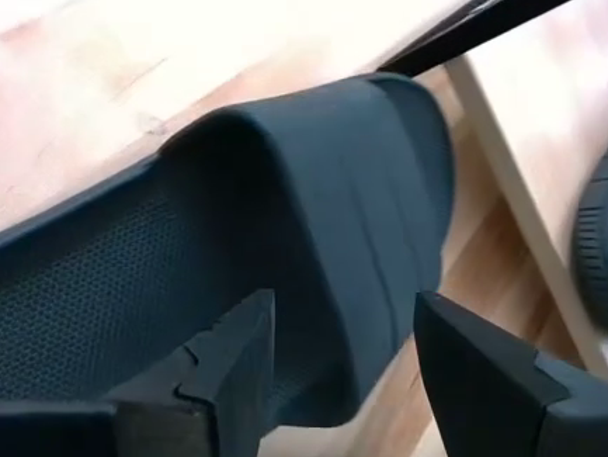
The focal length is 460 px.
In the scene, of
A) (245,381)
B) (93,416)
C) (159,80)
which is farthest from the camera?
(159,80)

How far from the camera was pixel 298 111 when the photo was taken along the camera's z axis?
0.122 m

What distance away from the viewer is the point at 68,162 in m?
0.143

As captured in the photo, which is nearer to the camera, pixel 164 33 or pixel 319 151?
pixel 319 151

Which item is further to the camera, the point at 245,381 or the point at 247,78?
the point at 247,78

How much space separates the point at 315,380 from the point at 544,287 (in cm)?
21.0

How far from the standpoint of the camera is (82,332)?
5.06 inches

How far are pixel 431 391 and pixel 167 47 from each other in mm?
143

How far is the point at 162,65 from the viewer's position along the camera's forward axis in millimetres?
163

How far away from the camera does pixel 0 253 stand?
0.119 meters

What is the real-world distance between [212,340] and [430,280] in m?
0.095

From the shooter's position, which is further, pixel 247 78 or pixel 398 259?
pixel 247 78

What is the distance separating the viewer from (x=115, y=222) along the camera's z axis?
0.443 feet

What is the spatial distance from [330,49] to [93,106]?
10.8 centimetres

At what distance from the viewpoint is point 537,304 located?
11.06 inches

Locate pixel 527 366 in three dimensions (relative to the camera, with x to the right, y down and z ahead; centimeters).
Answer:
(3.4, 2.1, 6.8)

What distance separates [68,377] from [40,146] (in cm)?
6.9

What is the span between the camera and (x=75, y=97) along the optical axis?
5.75 inches

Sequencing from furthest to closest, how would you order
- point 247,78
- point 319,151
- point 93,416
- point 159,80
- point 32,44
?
point 247,78
point 159,80
point 32,44
point 319,151
point 93,416

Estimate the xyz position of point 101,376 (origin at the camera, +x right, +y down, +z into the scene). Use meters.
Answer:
(-0.059, 0.043, 0.132)

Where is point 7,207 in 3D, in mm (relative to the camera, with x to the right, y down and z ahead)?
(-86, -6, 133)

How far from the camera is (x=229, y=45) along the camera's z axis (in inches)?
7.03
